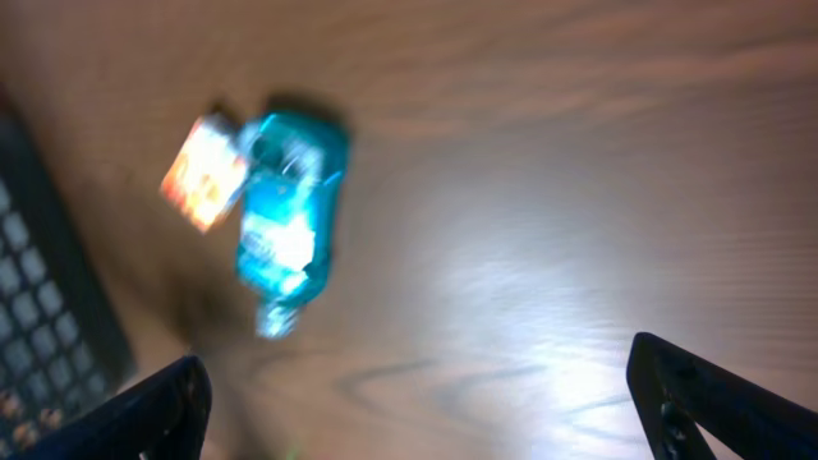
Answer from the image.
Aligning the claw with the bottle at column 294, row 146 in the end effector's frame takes 0.074m to the left and 0.007m up.
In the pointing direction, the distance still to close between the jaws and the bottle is 0.198m.
